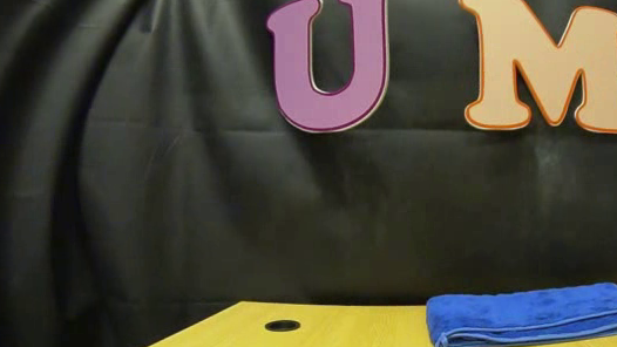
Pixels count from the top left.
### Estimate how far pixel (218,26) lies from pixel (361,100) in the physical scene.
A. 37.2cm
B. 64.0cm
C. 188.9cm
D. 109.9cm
A

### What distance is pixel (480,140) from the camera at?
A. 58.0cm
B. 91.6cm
A

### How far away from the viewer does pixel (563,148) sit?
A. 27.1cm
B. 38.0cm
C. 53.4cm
C

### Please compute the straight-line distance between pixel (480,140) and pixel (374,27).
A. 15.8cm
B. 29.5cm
B

